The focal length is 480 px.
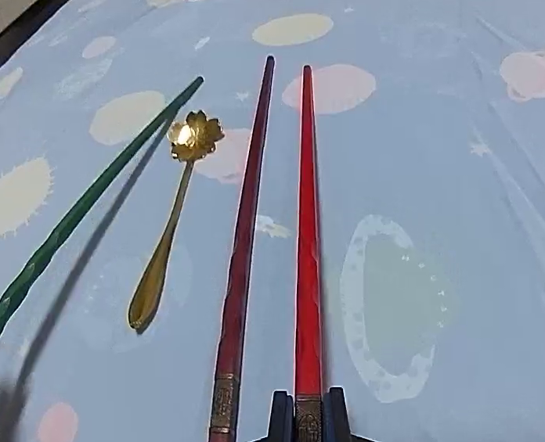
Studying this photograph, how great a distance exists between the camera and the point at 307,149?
21.5 cm

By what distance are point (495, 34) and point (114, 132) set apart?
9.09 inches

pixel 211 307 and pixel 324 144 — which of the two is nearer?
pixel 211 307

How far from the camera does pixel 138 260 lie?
198 millimetres

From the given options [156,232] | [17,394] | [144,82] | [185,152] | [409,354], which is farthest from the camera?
[144,82]

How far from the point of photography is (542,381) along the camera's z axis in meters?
0.125

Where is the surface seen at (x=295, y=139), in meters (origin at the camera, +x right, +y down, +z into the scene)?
(0.010, -0.038, 0.225)

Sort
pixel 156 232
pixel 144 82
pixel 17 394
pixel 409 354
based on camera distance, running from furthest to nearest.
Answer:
pixel 144 82 > pixel 156 232 > pixel 17 394 > pixel 409 354

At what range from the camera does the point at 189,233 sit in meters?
0.202

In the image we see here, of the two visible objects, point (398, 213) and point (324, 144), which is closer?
point (398, 213)

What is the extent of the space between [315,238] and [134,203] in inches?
3.71

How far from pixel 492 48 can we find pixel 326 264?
6.77 inches

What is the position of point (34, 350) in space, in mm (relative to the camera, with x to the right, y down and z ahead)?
(-101, 51, 181)

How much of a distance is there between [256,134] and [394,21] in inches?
5.17

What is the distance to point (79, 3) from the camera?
1.625ft

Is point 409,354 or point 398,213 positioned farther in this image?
point 398,213

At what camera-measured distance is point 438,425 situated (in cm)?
12.6

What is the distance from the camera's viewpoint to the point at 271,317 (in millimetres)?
164

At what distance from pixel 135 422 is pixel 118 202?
0.113 metres

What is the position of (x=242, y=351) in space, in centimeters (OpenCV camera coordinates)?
(-1.0, 4.3, 15.7)

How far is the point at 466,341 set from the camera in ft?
0.462

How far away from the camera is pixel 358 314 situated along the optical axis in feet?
0.516

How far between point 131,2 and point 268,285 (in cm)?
36.9
